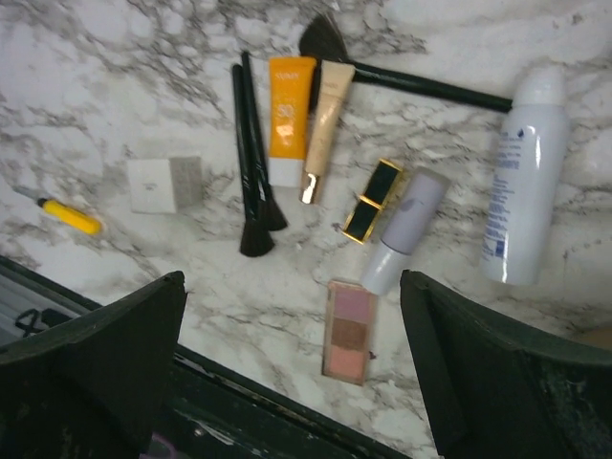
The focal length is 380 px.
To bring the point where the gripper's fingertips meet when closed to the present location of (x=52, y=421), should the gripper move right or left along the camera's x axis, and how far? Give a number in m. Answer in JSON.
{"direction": "left", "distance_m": 0.044}

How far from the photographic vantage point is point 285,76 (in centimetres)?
33.8

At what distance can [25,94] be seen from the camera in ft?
1.56

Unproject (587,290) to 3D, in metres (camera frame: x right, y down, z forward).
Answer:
(0.228, 0.047, 0.303)

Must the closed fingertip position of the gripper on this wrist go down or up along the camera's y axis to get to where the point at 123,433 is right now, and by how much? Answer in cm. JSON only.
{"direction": "down", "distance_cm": 3.4}

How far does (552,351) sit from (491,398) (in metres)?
0.02

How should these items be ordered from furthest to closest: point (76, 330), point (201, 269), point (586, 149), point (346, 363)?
point (201, 269) > point (346, 363) > point (586, 149) > point (76, 330)

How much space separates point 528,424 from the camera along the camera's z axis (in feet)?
0.22

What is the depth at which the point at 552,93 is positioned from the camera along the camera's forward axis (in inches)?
10.06

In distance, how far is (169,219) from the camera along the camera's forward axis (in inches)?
17.09

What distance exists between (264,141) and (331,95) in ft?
0.28

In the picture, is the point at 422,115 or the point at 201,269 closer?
the point at 422,115

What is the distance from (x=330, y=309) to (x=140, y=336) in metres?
0.28

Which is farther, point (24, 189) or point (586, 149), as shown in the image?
point (24, 189)

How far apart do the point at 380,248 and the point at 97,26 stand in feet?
1.31

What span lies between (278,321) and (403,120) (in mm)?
243

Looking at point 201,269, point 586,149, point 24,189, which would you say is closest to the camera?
point 586,149

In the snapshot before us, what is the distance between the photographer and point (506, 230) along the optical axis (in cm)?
27.7

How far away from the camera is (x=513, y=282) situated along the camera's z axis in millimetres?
281

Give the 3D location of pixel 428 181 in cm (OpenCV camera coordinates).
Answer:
(9.6, -4.1, 30.1)

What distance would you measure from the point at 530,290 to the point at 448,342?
26.4 centimetres

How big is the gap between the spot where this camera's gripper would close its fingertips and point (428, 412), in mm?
66

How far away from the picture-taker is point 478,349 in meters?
0.08

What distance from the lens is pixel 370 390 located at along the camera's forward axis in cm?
38.8

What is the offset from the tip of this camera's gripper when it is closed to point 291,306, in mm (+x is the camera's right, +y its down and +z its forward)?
(-13, 60, 252)

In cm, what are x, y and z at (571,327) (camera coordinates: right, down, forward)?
(22.1, 8.0, 31.2)
